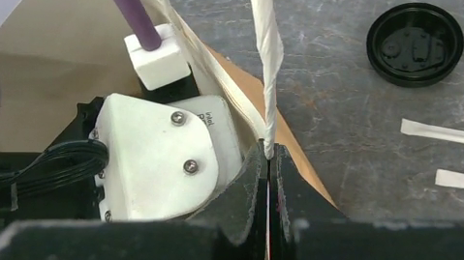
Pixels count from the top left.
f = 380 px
Grasp planning: width of the black lid seen at 416,42, in centimeters? 9.1
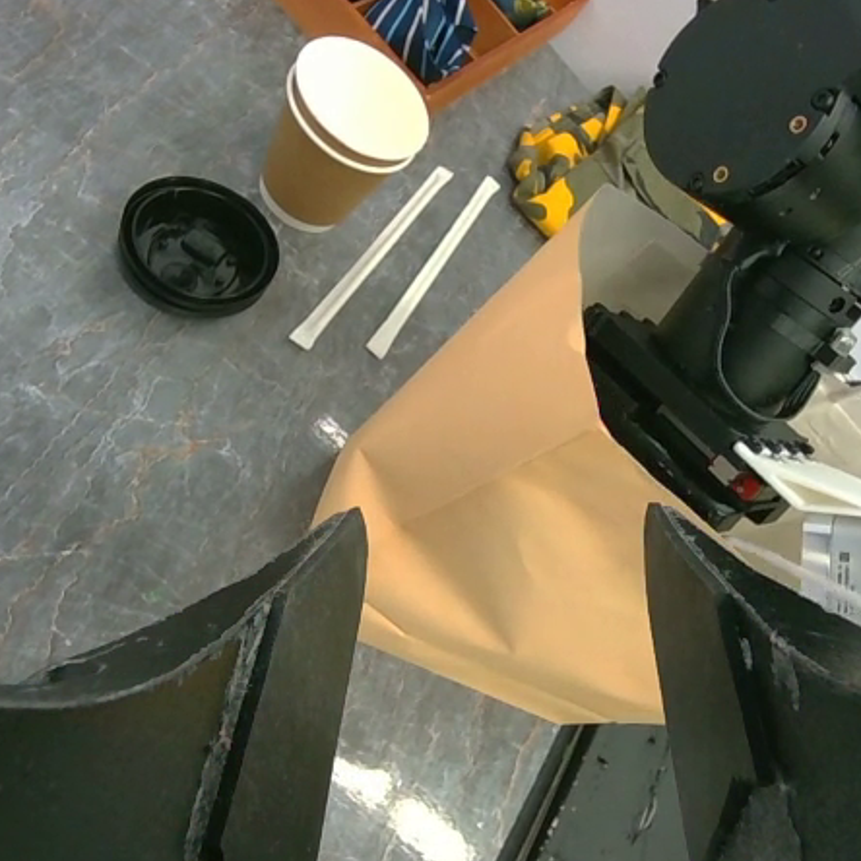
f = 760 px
Grasp planning: width of the tan cup seen at 351,127, in centimeters? 8.4
